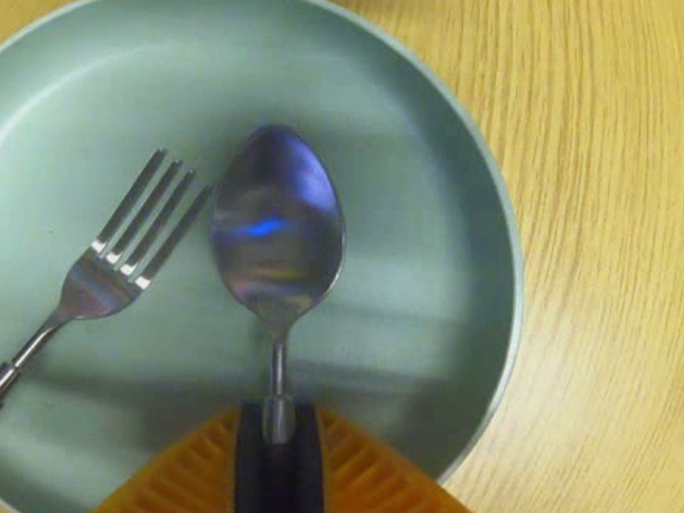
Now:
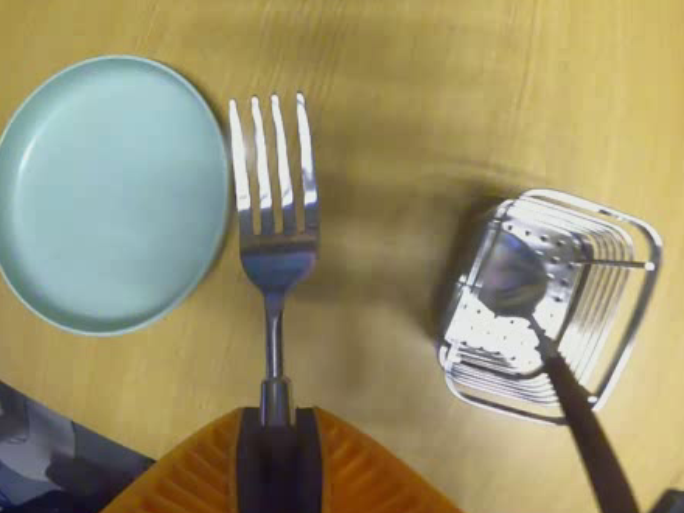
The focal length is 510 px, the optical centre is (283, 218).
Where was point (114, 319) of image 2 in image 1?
out of view
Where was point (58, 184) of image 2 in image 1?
[36, 259]
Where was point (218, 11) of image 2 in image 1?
out of view
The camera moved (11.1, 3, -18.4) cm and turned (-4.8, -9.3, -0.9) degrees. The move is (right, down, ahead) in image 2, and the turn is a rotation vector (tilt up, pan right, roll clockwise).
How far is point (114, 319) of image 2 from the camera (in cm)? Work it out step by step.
Same point in image 1: out of view, so can't triangulate
Estimated depth ≈ 32.8 cm
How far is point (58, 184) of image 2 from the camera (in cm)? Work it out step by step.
Same point in image 1: (36, 259)
Lens distortion: too large to triangulate
Estimated depth ≈ 35.4 cm
